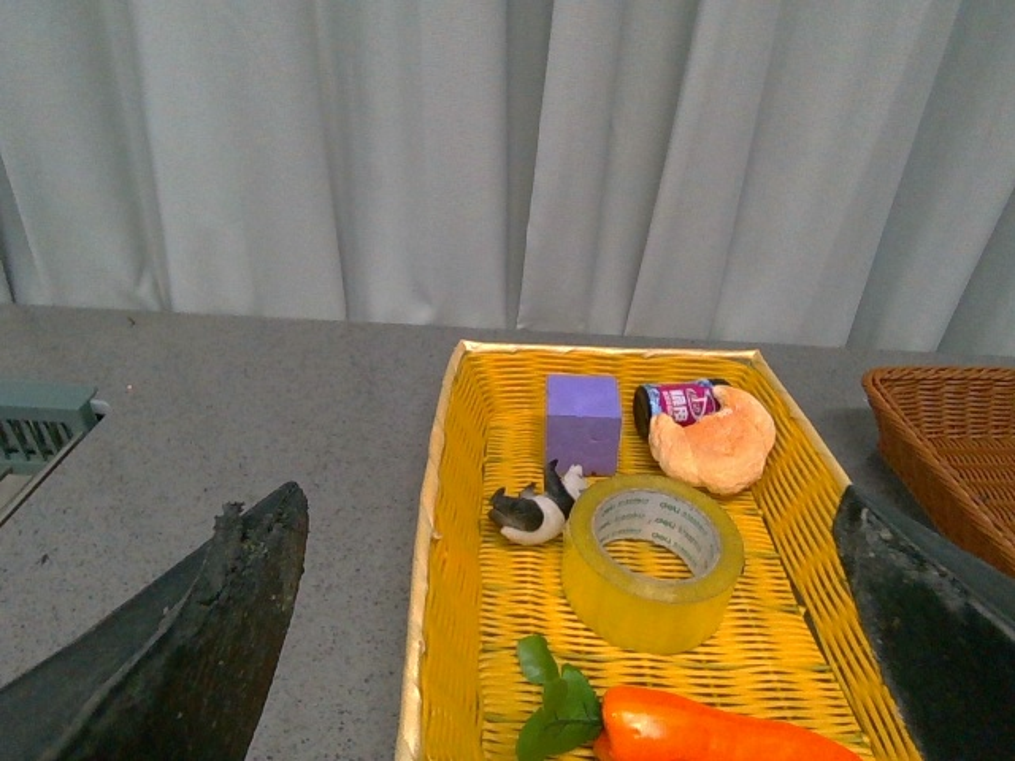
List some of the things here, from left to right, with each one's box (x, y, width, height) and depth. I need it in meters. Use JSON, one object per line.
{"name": "gray-green plastic object", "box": [0, 379, 98, 95], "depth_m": 0.566}
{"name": "yellow basket", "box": [396, 341, 524, 420], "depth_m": 0.390}
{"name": "black and white toy", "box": [488, 460, 100, 85], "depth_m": 0.426}
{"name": "purple cube", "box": [546, 374, 76, 102], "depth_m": 0.482}
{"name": "yellow tape roll", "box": [561, 476, 183, 179], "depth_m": 0.366}
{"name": "purple can", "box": [633, 379, 95, 60], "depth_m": 0.528}
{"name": "orange plush toy", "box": [649, 385, 127, 111], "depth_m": 0.471}
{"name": "brown woven basket", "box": [863, 366, 152, 210], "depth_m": 0.575}

